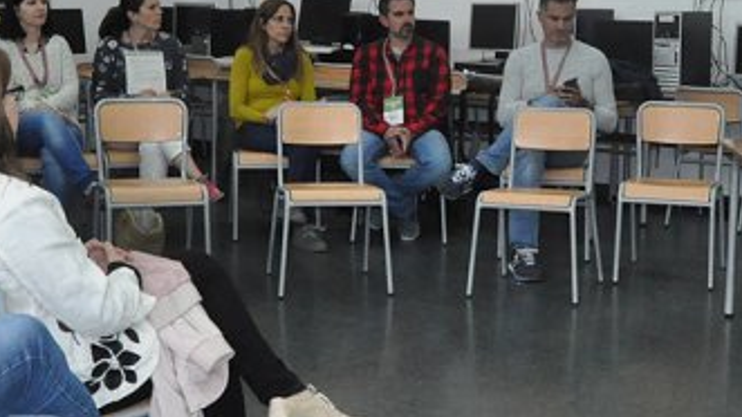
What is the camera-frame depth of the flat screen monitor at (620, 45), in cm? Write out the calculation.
Opposite edges: (595, 42), (652, 42)
Physical size across the view ~ 32.5 cm
Size in pixels = 652 - 595 = 57 px
Focal length ~ 1480 px
Depth = focal length * physical size / size in pixels = 1480 * 32.5 / 57 = 843.9 cm
